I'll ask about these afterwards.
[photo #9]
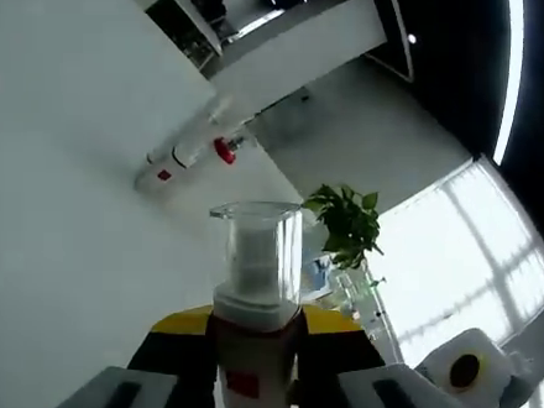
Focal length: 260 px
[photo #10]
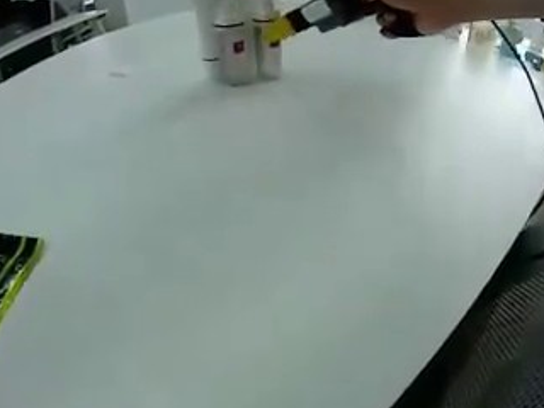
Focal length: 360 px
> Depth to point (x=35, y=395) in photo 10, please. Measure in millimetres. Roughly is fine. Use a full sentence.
From the lens, point (x=35, y=395) in photo 10 is about 145 millimetres away.
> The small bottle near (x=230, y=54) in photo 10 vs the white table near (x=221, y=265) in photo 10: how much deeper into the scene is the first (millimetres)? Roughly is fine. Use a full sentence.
From the camera, the small bottle near (x=230, y=54) in photo 10 is more distant than the white table near (x=221, y=265) in photo 10 by 198 millimetres.
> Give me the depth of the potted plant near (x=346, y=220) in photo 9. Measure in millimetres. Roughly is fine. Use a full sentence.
Along the camera's viewing axis, the potted plant near (x=346, y=220) in photo 9 is 1028 millimetres out.
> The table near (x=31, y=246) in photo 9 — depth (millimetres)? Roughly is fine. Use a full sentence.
The estimated depth of the table near (x=31, y=246) in photo 9 from the camera is 152 millimetres.
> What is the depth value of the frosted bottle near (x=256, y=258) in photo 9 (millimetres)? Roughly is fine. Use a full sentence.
The distance between the camera and the frosted bottle near (x=256, y=258) in photo 9 comes out to 84 millimetres.
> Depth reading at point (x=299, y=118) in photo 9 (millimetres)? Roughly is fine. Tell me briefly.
The depth at point (x=299, y=118) in photo 9 is 3455 millimetres.
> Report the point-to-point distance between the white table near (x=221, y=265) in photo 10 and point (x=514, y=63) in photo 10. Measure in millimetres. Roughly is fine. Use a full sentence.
Point (x=514, y=63) in photo 10 lies at a distance from the white table near (x=221, y=265) in photo 10 of about 892 millimetres.
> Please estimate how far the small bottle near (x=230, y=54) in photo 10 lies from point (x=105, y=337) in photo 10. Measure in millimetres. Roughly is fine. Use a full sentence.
A straight line from the small bottle near (x=230, y=54) in photo 10 to point (x=105, y=337) in photo 10 would be 346 millimetres long.
